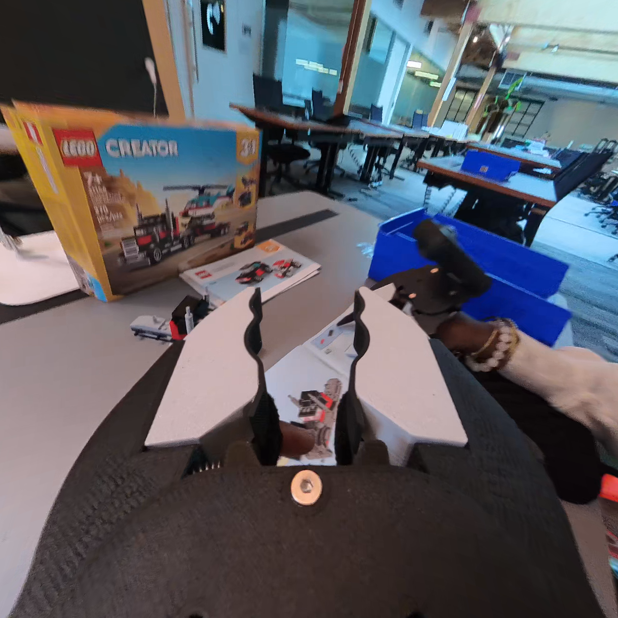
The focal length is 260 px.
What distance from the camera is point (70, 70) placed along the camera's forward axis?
28.0 cm

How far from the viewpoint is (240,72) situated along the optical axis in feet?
14.580

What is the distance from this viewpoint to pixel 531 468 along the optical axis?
0.056 m

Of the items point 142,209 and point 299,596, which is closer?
point 299,596

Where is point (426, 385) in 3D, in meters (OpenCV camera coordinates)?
(0.034, 0.022, 0.075)

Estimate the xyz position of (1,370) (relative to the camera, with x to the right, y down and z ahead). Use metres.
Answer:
(-0.283, 0.057, 0.239)

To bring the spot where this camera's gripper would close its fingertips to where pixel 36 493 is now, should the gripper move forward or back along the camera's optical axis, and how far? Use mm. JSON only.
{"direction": "forward", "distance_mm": 36}

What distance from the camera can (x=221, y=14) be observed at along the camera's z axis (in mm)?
3807

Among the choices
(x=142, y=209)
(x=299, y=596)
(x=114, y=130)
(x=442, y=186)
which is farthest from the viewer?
(x=442, y=186)

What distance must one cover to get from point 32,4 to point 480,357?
586 mm

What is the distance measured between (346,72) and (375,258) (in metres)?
4.743

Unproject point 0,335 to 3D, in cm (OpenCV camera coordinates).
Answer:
(-31.6, 2.7, 26.5)

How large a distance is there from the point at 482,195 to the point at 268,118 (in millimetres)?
1687

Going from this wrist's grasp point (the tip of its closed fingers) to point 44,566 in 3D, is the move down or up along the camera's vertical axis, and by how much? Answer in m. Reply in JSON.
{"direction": "down", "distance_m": 0.053}

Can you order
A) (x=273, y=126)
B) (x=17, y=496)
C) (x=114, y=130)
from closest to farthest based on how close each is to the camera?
(x=17, y=496)
(x=114, y=130)
(x=273, y=126)

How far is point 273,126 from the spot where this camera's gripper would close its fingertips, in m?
2.740

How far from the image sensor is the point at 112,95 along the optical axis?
1.027ft

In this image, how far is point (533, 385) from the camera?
0.297 metres

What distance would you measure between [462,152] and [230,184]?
5768 mm

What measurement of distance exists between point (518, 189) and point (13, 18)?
6.130 ft

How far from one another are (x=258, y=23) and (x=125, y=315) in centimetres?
616.6

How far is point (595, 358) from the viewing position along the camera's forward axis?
0.306 m

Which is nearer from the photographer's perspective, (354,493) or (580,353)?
(354,493)

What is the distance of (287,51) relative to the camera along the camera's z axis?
14.367ft

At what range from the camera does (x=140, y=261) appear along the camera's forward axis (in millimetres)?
333

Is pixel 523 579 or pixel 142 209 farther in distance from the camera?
pixel 142 209

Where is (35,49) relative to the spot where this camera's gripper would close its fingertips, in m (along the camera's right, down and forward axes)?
(-0.270, -0.248, 0.113)
